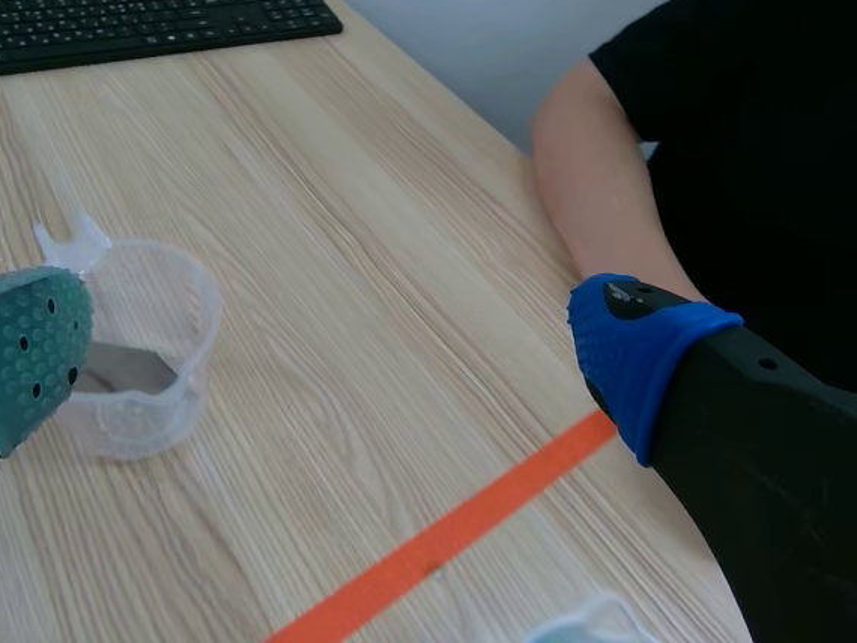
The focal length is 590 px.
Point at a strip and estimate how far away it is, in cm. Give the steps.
Location: (340, 613)
Opposite edges: (433, 524), (454, 555)
Size in pixels = √((454 - 433)² + (555 - 524)²) = 37 px
True size ≈ 1.9 cm
Depth = focal length · true size / size in pixels = 590 · 1.9 / 37 = 30.3 cm
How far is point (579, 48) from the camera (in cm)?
76.9
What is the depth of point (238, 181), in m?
0.471
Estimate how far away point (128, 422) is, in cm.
26.9
